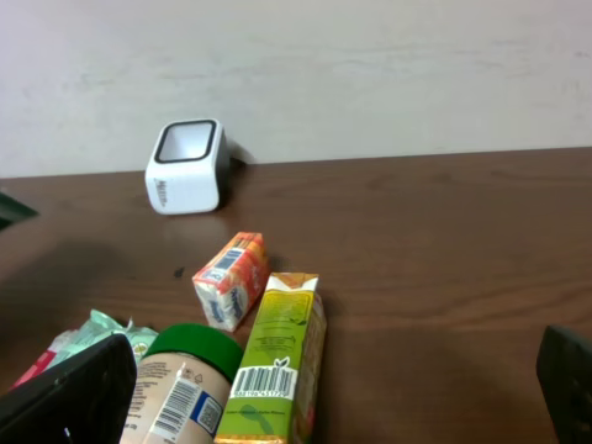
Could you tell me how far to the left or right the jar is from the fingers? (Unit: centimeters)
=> I'd say 7.9cm to the left.
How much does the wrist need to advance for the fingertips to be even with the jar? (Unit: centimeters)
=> Roughly 9.7cm.
